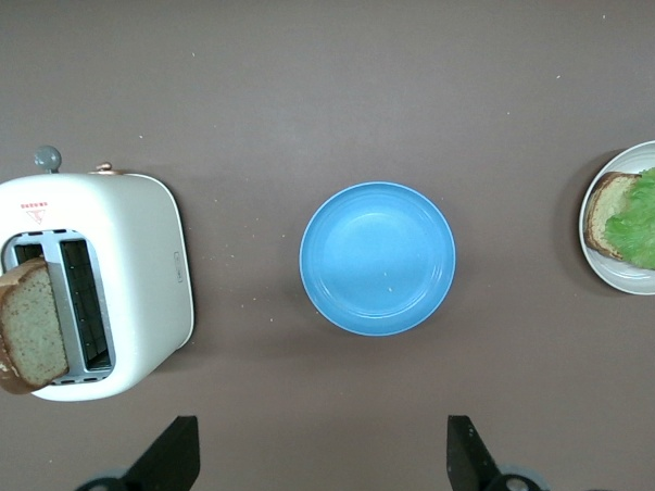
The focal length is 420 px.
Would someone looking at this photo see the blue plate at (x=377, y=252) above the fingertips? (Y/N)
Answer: Y
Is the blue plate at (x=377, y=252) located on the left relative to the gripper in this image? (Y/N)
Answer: N
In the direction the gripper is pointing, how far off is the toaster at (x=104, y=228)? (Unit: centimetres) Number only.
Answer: 22.9
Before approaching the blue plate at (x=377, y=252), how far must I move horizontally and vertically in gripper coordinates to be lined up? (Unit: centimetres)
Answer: 4.4 right and 4.5 up
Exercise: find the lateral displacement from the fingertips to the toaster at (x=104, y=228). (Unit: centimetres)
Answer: 21.8 left
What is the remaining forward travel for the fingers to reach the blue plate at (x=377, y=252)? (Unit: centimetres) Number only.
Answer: 39.0
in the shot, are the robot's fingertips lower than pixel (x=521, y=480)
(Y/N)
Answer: N
